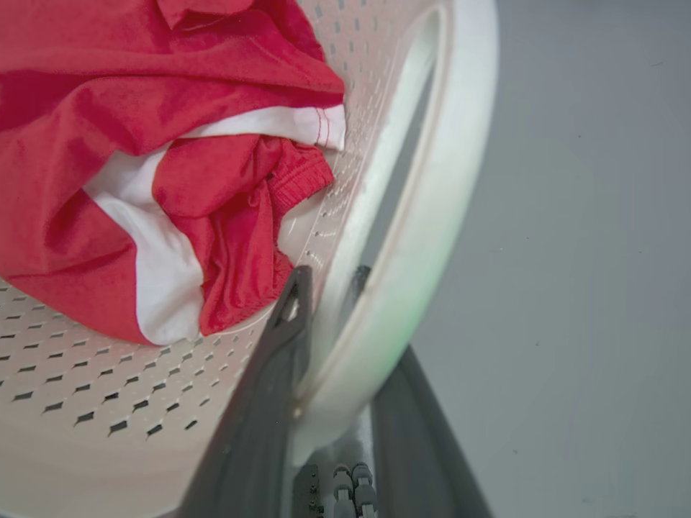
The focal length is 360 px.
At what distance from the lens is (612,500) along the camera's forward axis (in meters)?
0.48

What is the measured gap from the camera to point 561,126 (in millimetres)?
490

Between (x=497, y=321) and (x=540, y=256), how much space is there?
0.358ft

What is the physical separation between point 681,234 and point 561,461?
1.182 feet

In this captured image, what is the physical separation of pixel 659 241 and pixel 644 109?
0.19 m

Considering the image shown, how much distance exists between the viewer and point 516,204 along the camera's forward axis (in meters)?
0.49

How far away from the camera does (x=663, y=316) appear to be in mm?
512

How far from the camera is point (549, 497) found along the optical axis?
0.47 meters

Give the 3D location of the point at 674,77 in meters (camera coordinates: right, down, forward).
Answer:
(0.469, -0.259, 0.501)

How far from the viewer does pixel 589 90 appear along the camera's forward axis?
0.49 meters

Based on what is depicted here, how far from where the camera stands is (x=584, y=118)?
0.49m

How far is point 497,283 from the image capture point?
48.8 centimetres

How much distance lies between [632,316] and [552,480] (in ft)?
0.83

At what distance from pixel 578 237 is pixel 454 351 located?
243 millimetres

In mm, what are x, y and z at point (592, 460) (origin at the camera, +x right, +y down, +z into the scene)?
(344, 281, 499)

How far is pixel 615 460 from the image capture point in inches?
19.88

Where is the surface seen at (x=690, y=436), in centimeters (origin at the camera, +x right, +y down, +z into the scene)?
(47.8, 24.6, 49.0)

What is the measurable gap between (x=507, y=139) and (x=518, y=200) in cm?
8.3
